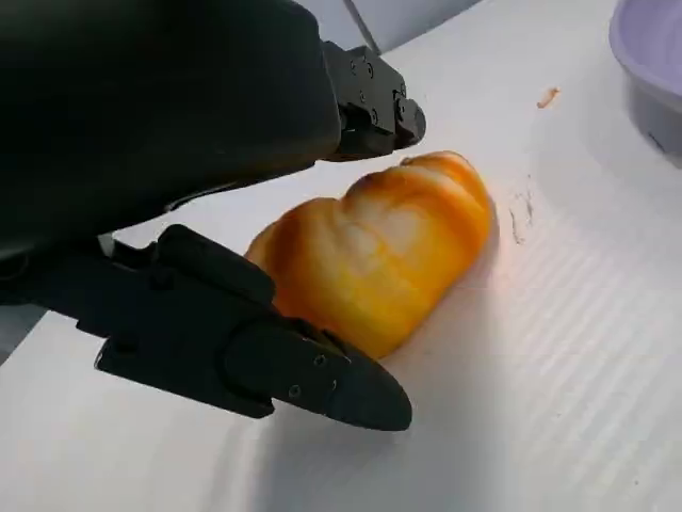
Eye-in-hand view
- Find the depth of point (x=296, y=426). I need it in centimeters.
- 14.6 centimeters
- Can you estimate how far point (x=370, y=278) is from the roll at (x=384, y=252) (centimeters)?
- 0.9 centimeters
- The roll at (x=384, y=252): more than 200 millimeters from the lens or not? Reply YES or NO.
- NO
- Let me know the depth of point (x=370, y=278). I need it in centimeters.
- 11.9 centimeters
